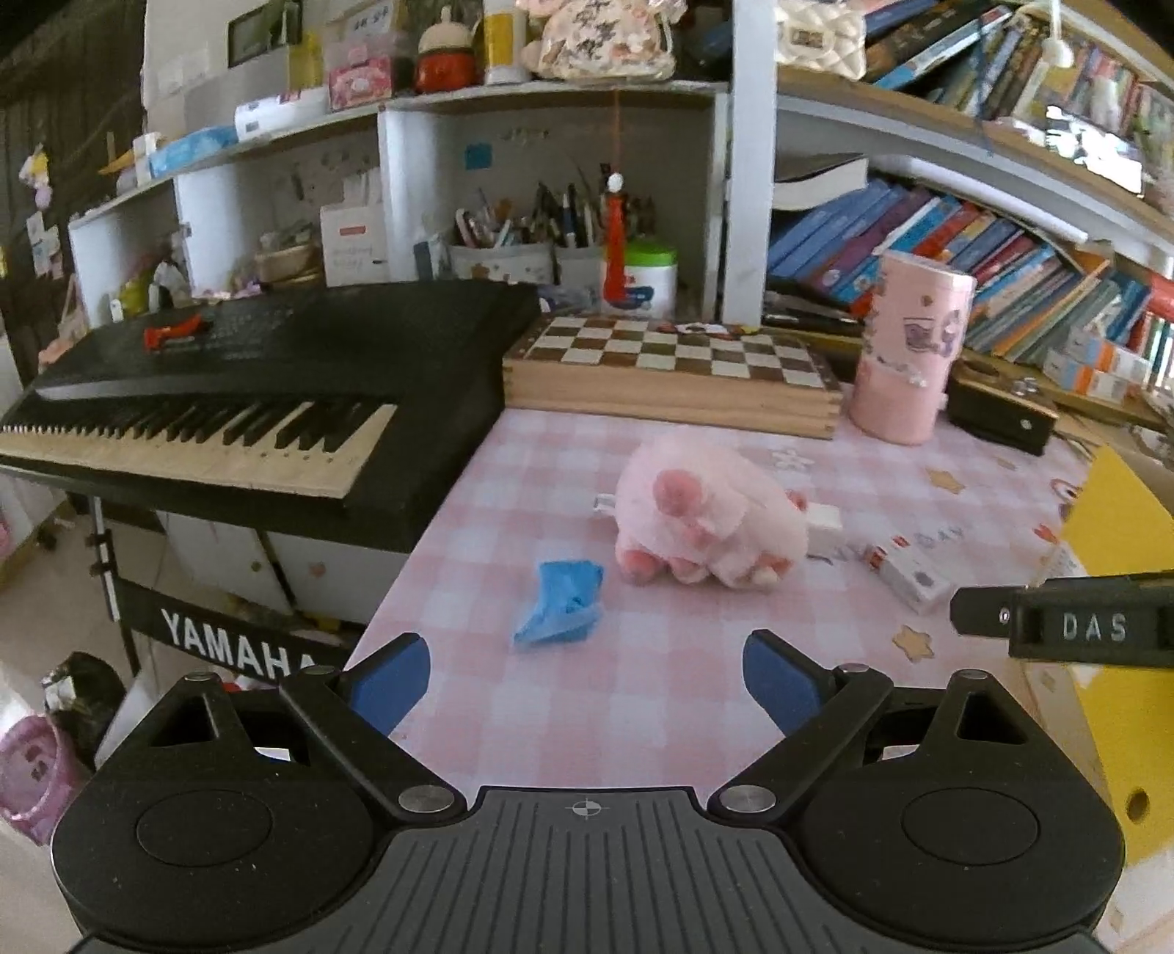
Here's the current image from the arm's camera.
- Report x, y, z in cm for the pink plush pig, relative to the camera, with axes x right, y up, z forward.
= (5.1, -0.3, 25.7)
